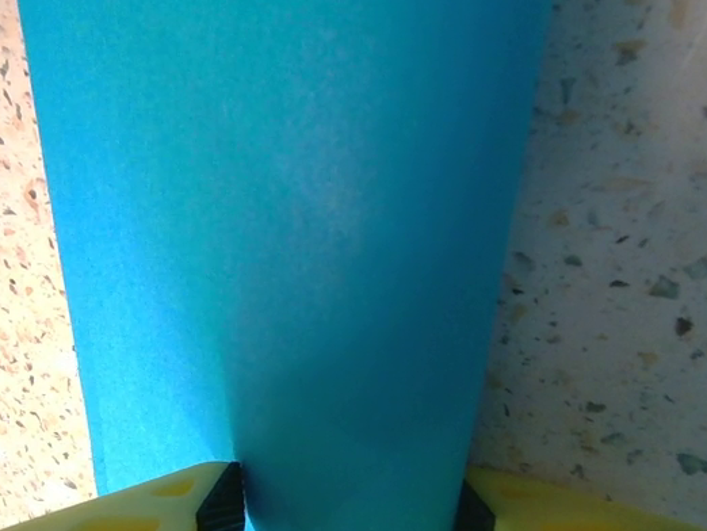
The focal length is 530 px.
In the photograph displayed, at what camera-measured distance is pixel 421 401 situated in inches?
3.13

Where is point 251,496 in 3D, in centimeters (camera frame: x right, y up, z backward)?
(-2.0, -4.5, -10.1)

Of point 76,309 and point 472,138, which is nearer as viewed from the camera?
point 472,138

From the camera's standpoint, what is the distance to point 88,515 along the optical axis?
6.7 centimetres

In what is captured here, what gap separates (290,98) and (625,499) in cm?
7.7

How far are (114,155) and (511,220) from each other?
6.5cm

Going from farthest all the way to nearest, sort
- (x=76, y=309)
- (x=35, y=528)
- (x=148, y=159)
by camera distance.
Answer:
(x=76, y=309) → (x=148, y=159) → (x=35, y=528)

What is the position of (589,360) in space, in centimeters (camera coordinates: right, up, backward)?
(3.3, -1.3, -7.5)

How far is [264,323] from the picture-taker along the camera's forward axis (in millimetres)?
86

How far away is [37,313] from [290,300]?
0.071 meters

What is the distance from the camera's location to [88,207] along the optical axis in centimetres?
9.6

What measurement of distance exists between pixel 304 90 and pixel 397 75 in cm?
1.3

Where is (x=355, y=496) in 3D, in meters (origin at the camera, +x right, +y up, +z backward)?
(0.000, -0.040, -0.089)

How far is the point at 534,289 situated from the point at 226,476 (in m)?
0.054

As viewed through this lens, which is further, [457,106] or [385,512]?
[385,512]

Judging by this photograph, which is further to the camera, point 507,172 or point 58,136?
point 58,136

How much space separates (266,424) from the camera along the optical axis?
92 mm

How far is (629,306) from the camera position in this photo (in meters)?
0.071

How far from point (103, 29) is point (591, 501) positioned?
10.0cm

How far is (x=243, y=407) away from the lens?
94 mm

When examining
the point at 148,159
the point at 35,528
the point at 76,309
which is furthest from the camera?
the point at 76,309

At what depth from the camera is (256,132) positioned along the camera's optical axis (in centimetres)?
7.7

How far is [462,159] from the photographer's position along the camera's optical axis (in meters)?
0.068
